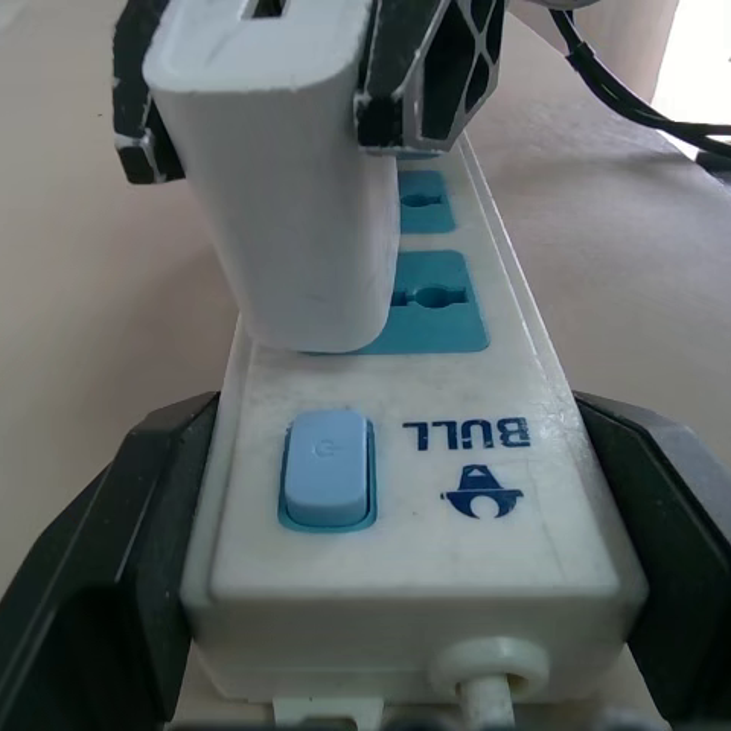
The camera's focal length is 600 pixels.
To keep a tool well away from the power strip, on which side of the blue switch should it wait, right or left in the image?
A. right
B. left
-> B
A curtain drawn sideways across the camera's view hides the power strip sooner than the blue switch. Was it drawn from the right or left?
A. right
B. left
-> A
